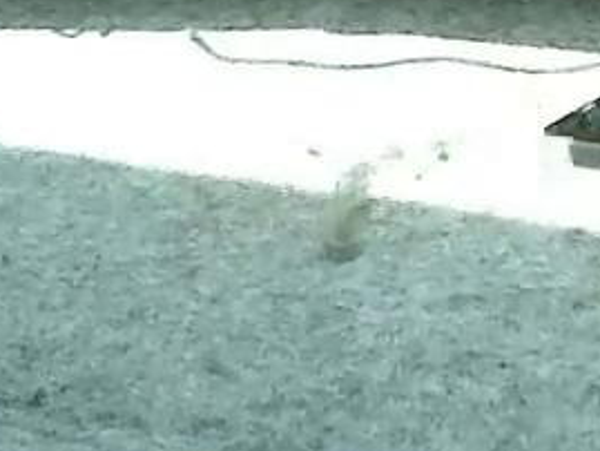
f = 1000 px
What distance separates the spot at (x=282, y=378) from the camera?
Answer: ~25.8 cm
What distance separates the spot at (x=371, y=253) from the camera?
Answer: ~28.8 cm
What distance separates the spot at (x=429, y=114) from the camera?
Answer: ~33.2 cm
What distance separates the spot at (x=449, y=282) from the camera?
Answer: ~27.8 cm
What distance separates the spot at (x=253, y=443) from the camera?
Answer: ~24.4 cm
